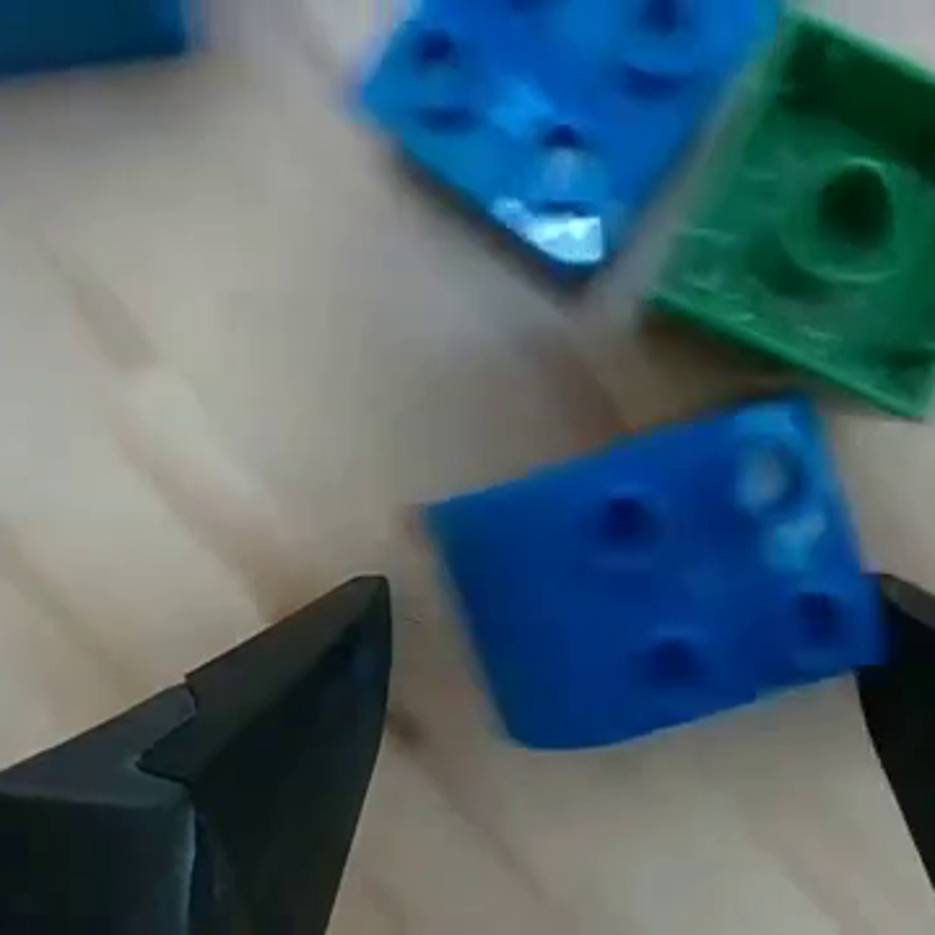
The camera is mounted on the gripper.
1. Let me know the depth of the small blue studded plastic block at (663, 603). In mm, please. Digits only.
86
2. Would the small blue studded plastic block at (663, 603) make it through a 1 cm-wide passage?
Nope.
